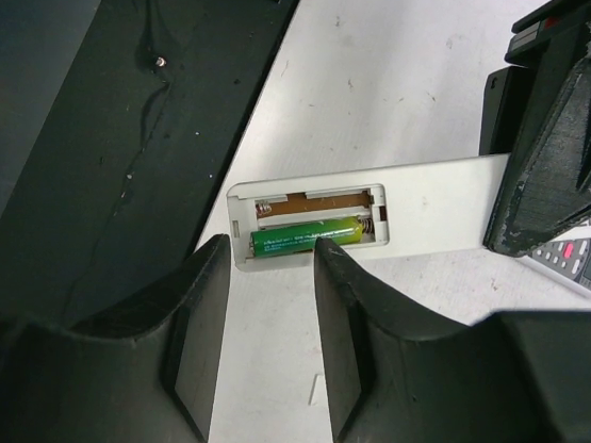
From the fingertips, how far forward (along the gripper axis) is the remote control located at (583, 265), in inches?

4.6 inches

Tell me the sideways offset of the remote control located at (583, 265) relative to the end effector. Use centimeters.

right by 28.6 centimeters

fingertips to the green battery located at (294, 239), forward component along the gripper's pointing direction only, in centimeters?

0.9 centimeters

